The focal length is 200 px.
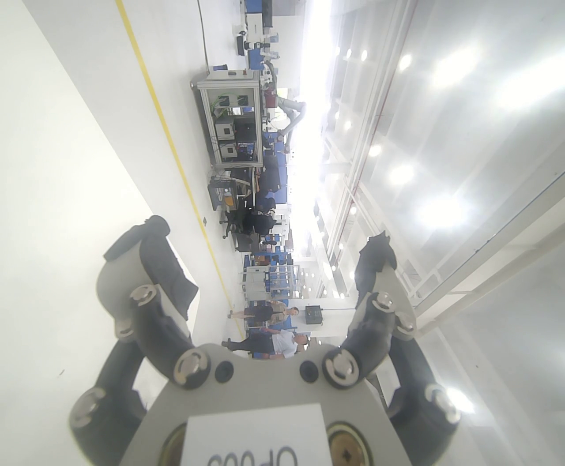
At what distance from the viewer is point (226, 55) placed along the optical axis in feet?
12.850

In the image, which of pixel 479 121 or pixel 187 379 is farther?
pixel 479 121

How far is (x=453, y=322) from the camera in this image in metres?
4.085

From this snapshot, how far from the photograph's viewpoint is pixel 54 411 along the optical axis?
0.981 feet

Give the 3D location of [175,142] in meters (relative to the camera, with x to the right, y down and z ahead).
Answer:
(-1.021, -0.942, 2.076)

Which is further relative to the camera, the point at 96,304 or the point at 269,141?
the point at 269,141

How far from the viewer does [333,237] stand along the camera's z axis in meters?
6.974

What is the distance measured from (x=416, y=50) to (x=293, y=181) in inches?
146.26

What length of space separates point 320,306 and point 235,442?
7.142m

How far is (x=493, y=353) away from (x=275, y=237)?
482.2 centimetres

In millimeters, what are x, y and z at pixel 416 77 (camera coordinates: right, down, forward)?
(2829, -3028, 3854)

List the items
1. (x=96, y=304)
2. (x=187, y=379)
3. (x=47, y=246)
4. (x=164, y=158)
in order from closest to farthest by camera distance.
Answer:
1. (x=187, y=379)
2. (x=47, y=246)
3. (x=96, y=304)
4. (x=164, y=158)

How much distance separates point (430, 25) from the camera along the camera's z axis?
3.469 metres

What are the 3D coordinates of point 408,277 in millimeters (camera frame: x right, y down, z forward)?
(3466, 1168, 4966)

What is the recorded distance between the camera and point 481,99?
9.596 ft

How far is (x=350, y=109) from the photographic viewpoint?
562.7 centimetres

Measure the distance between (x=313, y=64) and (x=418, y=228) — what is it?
201.72 inches

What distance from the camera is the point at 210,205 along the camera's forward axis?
3116 mm

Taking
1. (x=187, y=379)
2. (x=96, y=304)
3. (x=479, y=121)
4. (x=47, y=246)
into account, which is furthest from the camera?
(x=479, y=121)

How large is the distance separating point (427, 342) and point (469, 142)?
415.0 cm

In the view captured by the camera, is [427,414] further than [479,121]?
No

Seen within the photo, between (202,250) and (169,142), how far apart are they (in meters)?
1.428

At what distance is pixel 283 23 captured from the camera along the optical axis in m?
4.748
